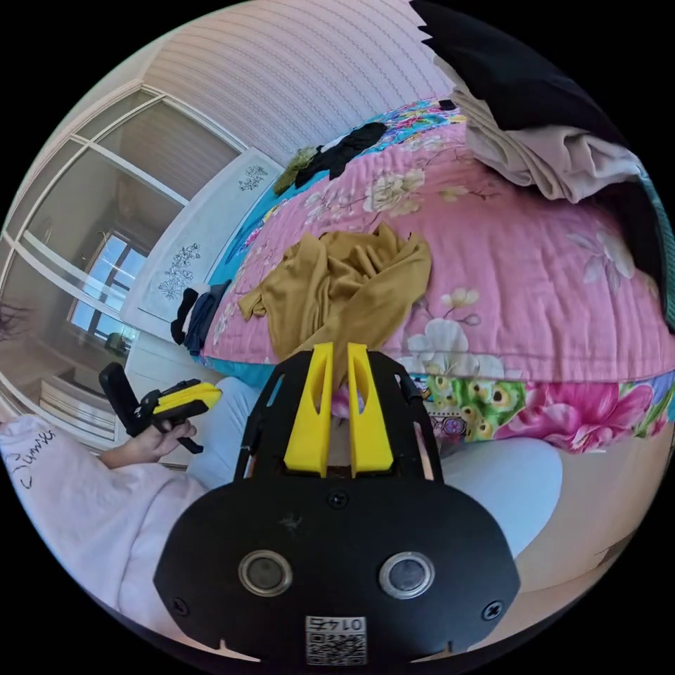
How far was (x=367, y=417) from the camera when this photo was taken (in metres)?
0.073

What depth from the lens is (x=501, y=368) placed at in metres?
0.149

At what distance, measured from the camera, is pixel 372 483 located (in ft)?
0.156

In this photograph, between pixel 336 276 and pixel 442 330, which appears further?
pixel 336 276

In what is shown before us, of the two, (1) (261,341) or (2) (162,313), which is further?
(2) (162,313)

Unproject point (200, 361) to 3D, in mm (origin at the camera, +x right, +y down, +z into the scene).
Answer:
(-641, 79, 786)

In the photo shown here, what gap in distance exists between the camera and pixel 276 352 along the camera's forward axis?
35.5cm

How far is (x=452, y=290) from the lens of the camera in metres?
0.190

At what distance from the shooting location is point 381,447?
6.2cm

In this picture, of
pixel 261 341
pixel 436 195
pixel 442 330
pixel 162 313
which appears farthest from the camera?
pixel 162 313

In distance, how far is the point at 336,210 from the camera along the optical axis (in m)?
0.446

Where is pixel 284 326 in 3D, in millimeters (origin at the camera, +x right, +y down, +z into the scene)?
(-99, -33, 352)

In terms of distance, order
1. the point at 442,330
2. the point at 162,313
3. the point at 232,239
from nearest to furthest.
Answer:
the point at 442,330, the point at 162,313, the point at 232,239

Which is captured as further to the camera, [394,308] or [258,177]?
[258,177]

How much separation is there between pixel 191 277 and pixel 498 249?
137.8 cm

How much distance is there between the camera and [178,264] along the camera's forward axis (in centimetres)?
90.1

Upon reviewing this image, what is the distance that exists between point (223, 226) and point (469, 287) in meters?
1.504

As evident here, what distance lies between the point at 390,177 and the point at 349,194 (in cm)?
12.4

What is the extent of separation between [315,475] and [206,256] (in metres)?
1.411

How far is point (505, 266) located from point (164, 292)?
139.6 centimetres

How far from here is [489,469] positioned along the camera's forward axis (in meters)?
0.137

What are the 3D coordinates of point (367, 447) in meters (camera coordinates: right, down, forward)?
(0.010, 0.036, 0.063)

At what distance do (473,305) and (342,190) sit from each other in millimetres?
527
